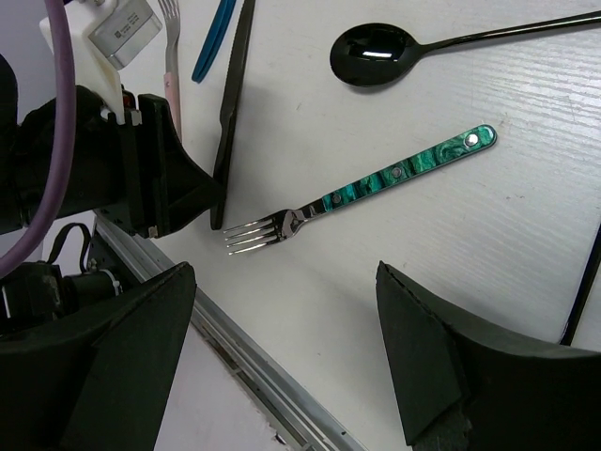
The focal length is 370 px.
How far away does pixel x=73, y=47 sit from the point where this was shot in centimeters? No need to be exact.
Answer: 20 centimeters.
What's the range from the camera to pixel x=315, y=91 in centimeters? No need to be exact.
Answer: 28 centimeters.
Pixel x=383, y=426 — depth in centimeters? No need to be exact.
Answer: 25 centimeters.
Tell me whether pixel x=277, y=111 is closer to the camera than pixel x=488, y=151.
Answer: No.
Any idea how far pixel x=73, y=47 is from pixel x=315, y=91 in centimeters? No need to be exact.
Answer: 15 centimeters.
Can you tell if pixel x=361, y=329 is more than 40 centimeters away from the camera?
Answer: No.
Work out how far pixel x=192, y=172 is from the camera's viewpoint. (in centimeters) No need to be exact.
Answer: 29 centimeters.
